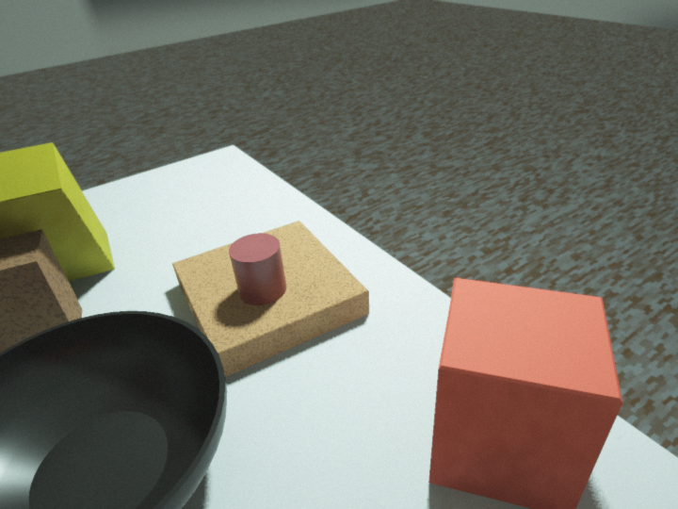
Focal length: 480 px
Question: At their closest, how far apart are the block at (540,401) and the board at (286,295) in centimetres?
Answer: 6.6

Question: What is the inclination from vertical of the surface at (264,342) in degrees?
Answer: 0

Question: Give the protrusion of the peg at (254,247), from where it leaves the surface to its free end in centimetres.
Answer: 3.0

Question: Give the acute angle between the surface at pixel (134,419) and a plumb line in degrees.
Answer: 90

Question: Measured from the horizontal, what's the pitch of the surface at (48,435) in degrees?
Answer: 28

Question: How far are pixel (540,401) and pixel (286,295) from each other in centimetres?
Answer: 15.3

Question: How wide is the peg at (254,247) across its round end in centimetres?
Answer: 2.7

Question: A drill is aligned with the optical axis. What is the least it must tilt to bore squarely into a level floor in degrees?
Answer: 54

